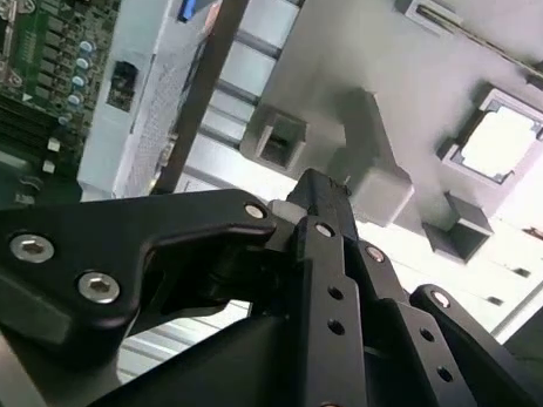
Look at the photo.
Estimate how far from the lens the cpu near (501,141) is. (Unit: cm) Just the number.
34.0
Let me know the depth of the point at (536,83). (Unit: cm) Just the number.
31.9
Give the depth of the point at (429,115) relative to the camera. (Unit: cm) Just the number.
35.0
